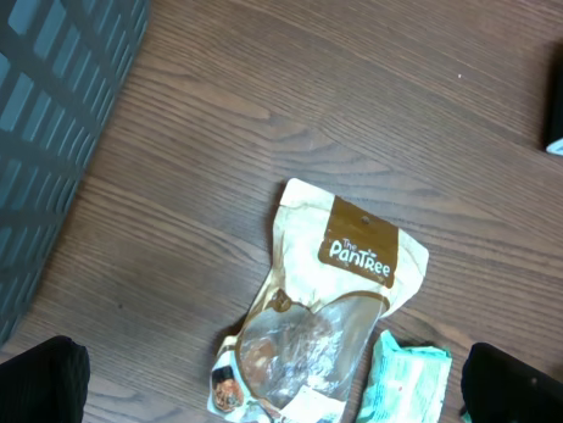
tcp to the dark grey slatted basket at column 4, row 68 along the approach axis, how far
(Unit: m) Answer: Only counting the approach direction, the dark grey slatted basket at column 4, row 68 is forward of the fingertip plane by 0.104 metres.
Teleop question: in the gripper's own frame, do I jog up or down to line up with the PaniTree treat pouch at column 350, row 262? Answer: For pointing at the PaniTree treat pouch at column 350, row 262, the required vertical shift in gripper coordinates is down.
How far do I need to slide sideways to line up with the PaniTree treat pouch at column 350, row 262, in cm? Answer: The lateral offset of the PaniTree treat pouch at column 350, row 262 from the gripper fingertips is 6.5 centimetres right.
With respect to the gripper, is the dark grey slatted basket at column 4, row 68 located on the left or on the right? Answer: With the gripper as reference, the dark grey slatted basket at column 4, row 68 sits to the left.
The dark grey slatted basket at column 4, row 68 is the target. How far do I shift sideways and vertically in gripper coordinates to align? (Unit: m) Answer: The sideways and vertical offset from the gripper's axis to the dark grey slatted basket at column 4, row 68 is 0.112 metres left and 0.057 metres up.
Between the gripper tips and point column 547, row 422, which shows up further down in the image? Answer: Point column 547, row 422 is further down in the image.
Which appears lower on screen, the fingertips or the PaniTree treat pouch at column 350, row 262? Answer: The fingertips are lower in the frame.
